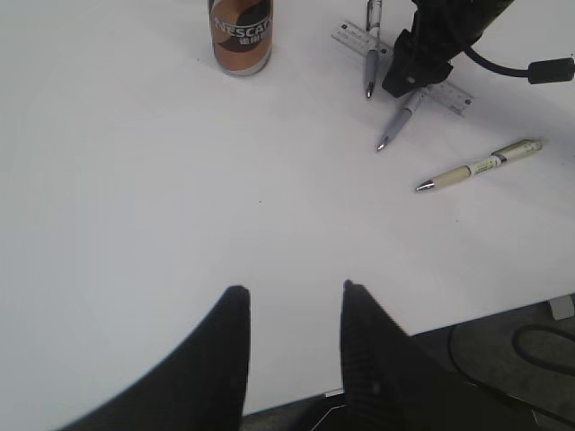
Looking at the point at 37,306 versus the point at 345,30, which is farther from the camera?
the point at 345,30

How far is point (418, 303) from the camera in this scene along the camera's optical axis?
37.3 cm

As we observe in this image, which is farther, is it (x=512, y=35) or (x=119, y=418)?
(x=512, y=35)

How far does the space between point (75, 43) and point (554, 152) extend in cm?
48.9

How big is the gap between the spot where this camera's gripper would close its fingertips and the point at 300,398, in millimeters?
247

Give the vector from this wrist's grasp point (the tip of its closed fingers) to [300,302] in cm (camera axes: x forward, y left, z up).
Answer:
(24.5, -0.8, -5.2)

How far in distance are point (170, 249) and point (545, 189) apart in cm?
35.2

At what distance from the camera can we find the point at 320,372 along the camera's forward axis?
347 millimetres

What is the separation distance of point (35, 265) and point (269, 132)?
23.0 centimetres

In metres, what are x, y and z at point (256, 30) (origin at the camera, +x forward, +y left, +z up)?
(0.394, 0.028, 0.151)

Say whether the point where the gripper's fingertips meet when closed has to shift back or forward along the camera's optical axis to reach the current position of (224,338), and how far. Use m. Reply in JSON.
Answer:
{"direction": "back", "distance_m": 0.032}

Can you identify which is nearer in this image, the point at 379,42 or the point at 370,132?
the point at 370,132

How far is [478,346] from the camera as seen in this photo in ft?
3.522

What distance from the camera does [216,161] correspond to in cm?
41.0

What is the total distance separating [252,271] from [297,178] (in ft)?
0.318

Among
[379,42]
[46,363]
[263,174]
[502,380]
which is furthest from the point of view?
[502,380]

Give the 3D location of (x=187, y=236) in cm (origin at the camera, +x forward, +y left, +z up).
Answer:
(37.9, 8.7, -3.1)

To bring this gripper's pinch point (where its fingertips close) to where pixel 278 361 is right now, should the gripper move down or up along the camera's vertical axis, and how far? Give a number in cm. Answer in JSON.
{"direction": "down", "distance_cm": 9.4}

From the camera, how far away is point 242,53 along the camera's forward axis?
414mm

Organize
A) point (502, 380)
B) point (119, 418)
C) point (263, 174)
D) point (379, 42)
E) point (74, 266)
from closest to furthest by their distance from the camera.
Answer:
point (119, 418) → point (74, 266) → point (263, 174) → point (379, 42) → point (502, 380)

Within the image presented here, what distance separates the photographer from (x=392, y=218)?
15.77 inches

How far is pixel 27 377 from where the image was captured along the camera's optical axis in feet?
1.081

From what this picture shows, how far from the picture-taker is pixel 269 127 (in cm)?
42.8

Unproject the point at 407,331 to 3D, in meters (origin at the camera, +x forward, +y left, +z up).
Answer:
(0.363, -0.097, -0.107)

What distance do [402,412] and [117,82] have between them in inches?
17.23

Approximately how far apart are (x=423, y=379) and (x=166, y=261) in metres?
0.321

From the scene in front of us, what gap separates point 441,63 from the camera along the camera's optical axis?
0.364 m
